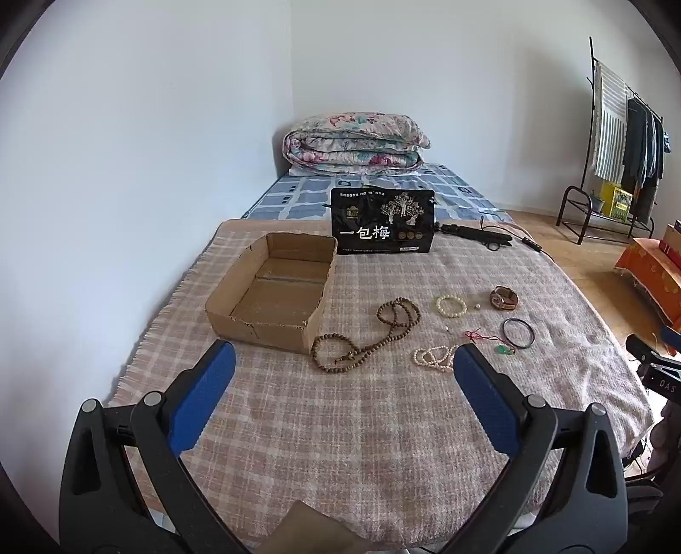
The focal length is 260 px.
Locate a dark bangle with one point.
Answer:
[518, 333]

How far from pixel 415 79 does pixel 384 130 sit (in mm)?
679

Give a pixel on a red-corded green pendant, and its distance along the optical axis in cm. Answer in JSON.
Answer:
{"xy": [505, 350], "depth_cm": 34.9}

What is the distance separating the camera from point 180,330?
389mm

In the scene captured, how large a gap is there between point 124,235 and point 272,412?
38.1 cm

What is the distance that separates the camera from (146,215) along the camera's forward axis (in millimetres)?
397

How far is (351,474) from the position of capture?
0.22m

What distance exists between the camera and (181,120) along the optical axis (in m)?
0.45

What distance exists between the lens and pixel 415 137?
112.9 centimetres

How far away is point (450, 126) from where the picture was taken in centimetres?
150.9

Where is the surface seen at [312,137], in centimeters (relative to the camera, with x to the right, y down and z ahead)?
(-14.4, -63.6, 116.2)

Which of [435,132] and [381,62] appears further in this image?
[435,132]

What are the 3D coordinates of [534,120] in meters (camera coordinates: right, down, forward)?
(1.486, -1.140, 1.368)

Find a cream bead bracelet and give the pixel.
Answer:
(450, 306)

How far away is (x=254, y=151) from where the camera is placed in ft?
3.08

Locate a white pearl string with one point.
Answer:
[434,358]

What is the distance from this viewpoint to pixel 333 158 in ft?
4.01

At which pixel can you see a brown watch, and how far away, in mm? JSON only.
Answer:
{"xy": [503, 297], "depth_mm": 452}

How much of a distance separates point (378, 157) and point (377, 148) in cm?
4.5

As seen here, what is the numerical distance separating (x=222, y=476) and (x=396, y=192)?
58.6 centimetres

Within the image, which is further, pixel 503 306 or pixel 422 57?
pixel 422 57

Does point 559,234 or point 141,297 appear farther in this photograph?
point 559,234

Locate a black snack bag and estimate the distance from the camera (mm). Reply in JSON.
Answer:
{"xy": [383, 222], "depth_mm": 574}
